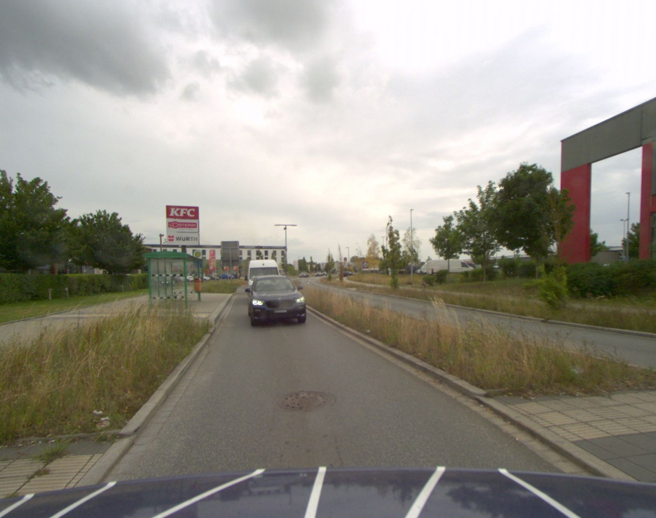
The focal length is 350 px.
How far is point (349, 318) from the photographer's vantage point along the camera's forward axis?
10.5 m

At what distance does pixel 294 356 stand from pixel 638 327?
9.38m

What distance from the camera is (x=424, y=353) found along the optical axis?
20.1 ft

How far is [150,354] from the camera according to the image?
19.4ft

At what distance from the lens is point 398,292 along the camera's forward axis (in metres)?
24.6

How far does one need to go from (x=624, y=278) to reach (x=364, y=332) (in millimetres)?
14820

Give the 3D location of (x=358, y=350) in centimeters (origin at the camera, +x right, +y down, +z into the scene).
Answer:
(67, 208, 775)

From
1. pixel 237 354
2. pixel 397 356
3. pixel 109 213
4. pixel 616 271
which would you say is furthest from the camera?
pixel 109 213

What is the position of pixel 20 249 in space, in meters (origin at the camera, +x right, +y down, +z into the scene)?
(-14.78, -0.40, 16.71)

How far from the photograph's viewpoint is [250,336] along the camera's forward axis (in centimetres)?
1035

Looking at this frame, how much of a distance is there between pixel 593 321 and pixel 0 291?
22554mm

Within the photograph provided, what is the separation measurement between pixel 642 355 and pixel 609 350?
651mm

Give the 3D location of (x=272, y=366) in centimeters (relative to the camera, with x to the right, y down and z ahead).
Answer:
(-109, 212, 667)

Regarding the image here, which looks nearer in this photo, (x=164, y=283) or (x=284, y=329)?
(x=284, y=329)

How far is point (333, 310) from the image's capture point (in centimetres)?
1303

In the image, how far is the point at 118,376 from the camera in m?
4.80

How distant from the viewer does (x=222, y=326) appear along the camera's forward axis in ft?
41.1

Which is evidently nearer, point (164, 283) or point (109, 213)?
point (164, 283)

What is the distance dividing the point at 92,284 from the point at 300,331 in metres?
20.2

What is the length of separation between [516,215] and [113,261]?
28365mm

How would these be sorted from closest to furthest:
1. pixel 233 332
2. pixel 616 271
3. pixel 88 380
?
pixel 88 380, pixel 233 332, pixel 616 271

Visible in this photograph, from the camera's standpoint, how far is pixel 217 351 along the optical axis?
8406 mm

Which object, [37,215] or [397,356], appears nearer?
[397,356]
